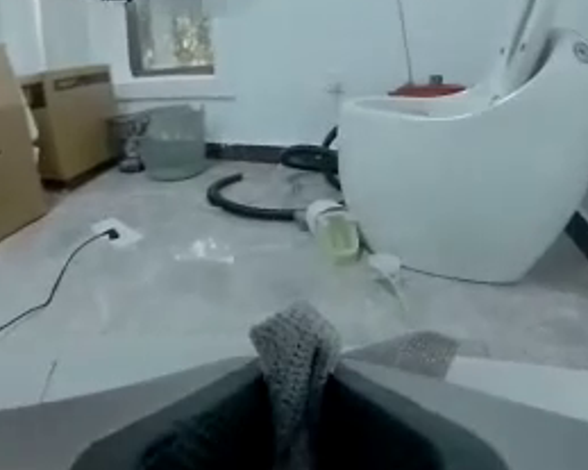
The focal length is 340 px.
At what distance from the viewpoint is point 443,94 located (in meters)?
1.123

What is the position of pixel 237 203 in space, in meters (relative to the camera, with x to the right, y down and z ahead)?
(-0.217, -0.119, 1.303)

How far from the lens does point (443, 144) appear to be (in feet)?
2.306

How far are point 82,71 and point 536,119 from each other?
186.7 centimetres

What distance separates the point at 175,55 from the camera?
1897 millimetres

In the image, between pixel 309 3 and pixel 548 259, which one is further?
pixel 309 3

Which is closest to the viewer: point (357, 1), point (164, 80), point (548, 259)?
point (548, 259)

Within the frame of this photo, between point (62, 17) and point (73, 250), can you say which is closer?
point (73, 250)

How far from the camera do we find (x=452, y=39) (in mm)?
1259

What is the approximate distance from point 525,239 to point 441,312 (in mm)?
273

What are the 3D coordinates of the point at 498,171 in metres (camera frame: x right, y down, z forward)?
(0.449, -0.131, 0.680)

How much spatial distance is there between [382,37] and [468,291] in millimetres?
1152

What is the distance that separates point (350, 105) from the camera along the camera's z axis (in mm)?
853

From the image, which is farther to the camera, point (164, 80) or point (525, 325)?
point (164, 80)

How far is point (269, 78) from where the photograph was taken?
160.7 cm

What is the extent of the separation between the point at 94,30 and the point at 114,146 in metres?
0.933

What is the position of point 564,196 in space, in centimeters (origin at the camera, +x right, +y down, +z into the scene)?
(61.6, -7.2, 66.3)

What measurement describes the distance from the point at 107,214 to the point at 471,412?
1.456m

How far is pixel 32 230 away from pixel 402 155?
53.20 inches

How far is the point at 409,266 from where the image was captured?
0.934m

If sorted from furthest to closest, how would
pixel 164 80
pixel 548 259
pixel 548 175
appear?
1. pixel 164 80
2. pixel 548 259
3. pixel 548 175

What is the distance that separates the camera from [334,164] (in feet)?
4.955

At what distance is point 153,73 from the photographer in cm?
198.2
